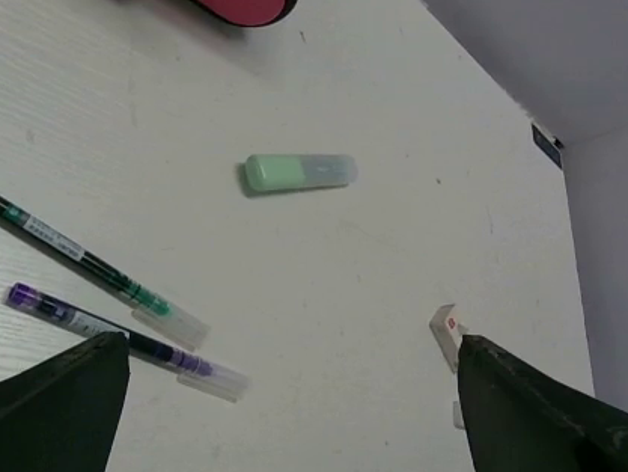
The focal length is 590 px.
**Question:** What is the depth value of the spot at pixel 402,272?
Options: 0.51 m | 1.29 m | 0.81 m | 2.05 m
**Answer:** 0.51 m

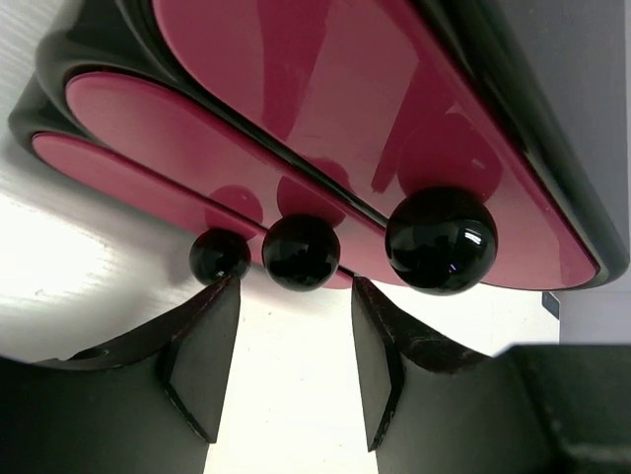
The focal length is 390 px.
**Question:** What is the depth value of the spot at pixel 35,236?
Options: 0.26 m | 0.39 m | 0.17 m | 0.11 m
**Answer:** 0.17 m

